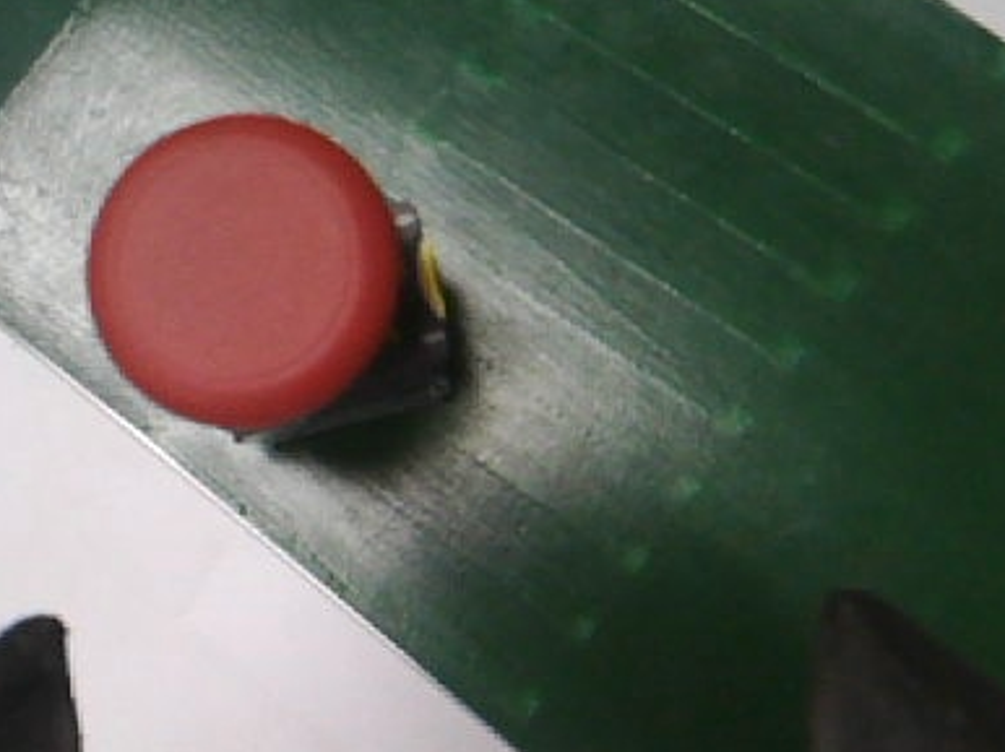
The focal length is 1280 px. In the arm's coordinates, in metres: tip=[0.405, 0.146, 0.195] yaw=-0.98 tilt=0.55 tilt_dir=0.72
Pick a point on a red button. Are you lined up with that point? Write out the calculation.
Red button: pixel (246, 240)
Where the gripper would land: (513, 657)
Offset right in the picture ≈ -0.025 m
Offset up in the picture ≈ 0.049 m
Picture right, in the arm's axes = (cos(yaw), sin(yaw)) = (cos(-0.98), sin(-0.98)) = (0.557, -0.830)
Picture up, in the arm's axes = (-sin(yaw), cos(yaw)) = (0.830, 0.557)
Move = offset right × picture right + offset up × picture up = -0.025 × (0.557, -0.830) + 0.049 × (0.830, 0.557) = (0.027, 0.048) m
New position = tip + move = (0.405, 0.146) + (0.027, 0.048) = (0.432, 0.194) m
Distance to move = √(0.027² + 0.048²) = 0.055 m
Lined up (within 0.02 m)? 0.055 ≥ 0.02, so no
